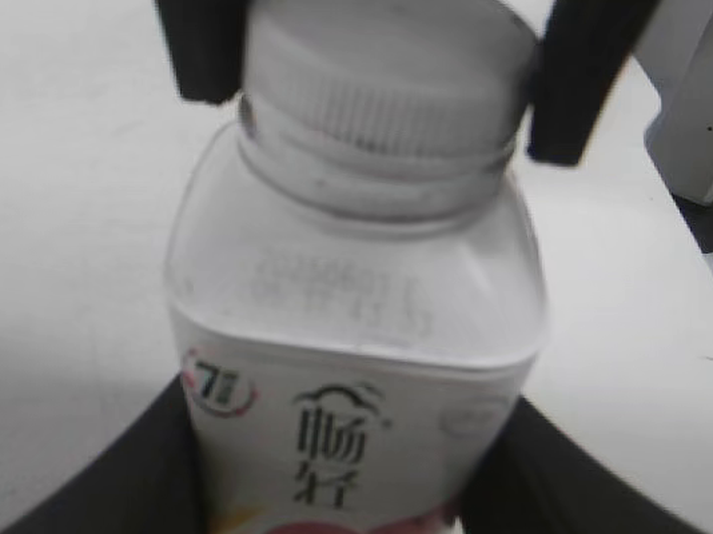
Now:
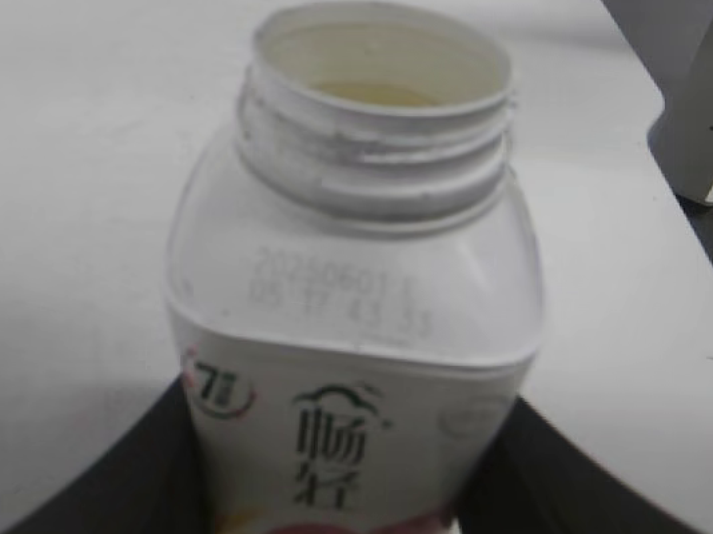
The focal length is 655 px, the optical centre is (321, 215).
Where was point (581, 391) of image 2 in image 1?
[578, 391]
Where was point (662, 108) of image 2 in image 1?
[660, 109]
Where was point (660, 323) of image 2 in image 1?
[657, 324]
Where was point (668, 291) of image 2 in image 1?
[665, 292]
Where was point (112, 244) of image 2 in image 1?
[110, 245]
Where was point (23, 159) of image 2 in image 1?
[21, 160]
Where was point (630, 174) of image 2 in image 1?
[628, 176]
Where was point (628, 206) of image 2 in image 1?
[625, 207]
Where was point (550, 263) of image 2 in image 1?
[547, 264]
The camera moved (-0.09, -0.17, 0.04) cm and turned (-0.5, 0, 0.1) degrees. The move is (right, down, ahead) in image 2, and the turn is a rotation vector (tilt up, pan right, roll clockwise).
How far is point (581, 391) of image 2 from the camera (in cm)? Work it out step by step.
Same point in image 1: (578, 391)
Lens distortion: small
With the camera's turn undone = (578, 391) rotated by (0.5, 0, -0.1) degrees = (578, 384)
Parallax in y = 384 - 391 = -7 px, too small to triangulate
Depth by eye: about 18.8 cm
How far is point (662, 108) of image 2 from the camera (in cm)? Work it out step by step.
Same point in image 1: (660, 109)
Lens distortion: small
With the camera's turn undone = (660, 109) rotated by (0.5, 0, -0.1) degrees = (660, 103)
Parallax in y = 103 - 108 = -5 px, too small to triangulate
Depth by eye: about 32.7 cm
